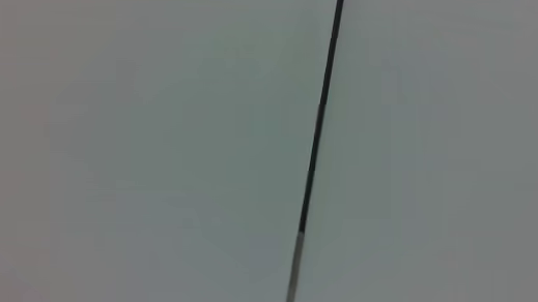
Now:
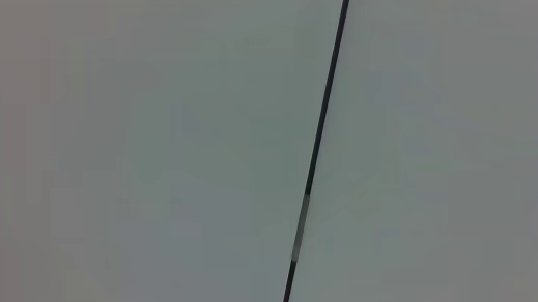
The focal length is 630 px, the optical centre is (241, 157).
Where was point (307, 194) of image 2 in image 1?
[301, 231]
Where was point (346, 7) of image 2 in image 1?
[342, 17]
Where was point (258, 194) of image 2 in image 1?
[249, 230]
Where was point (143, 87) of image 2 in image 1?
[115, 113]
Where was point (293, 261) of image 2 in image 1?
out of view
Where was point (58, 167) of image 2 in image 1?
[21, 206]
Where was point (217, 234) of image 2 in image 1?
[204, 276]
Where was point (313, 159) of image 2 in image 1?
[310, 189]
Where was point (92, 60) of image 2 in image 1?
[56, 84]
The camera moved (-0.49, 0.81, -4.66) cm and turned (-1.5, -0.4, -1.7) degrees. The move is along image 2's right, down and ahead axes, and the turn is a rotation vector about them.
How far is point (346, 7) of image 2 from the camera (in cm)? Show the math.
Match in image 1: (342, 17)
Lens distortion: small
Corrected for the turn = (342, 17) rotated by (1.5, 0.4, 1.7) degrees = (352, 3)
Shift in x = 352 - 346 = 6 px, too small to triangulate
Estimated depth ≈ 37.8 cm
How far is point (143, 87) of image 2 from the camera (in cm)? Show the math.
Match in image 1: (115, 113)
Lens distortion: small
Corrected for the turn = (115, 113) rotated by (1.5, 0.4, 1.7) degrees = (121, 93)
Shift in x = 121 - 143 = -22 px
Pixels from centre = 121 - 241 = -120 px
Depth = (focal length · move right - pixels from centre · move ahead) / shift = (630 · (-0.49) - (-120) · (-4.66)) / (-22) = (-308.7 - 559.2) / (-22) = -867.9 / (-22) = 39.4 cm
